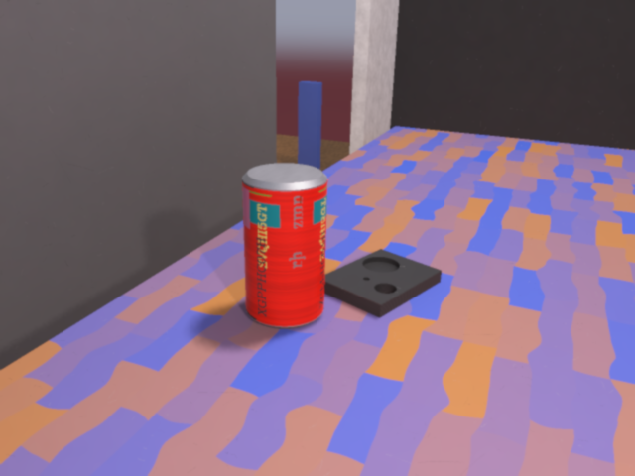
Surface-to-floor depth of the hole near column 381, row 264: 0.005 m
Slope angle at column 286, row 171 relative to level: 0°
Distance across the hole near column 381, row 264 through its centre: 0.036 m
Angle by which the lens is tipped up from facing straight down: 68°
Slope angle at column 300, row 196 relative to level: 90°
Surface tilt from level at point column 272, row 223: 90°
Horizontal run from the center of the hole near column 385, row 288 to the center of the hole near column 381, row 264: 0.050 m
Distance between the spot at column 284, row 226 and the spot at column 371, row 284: 0.124 m
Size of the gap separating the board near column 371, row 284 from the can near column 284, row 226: 0.015 m
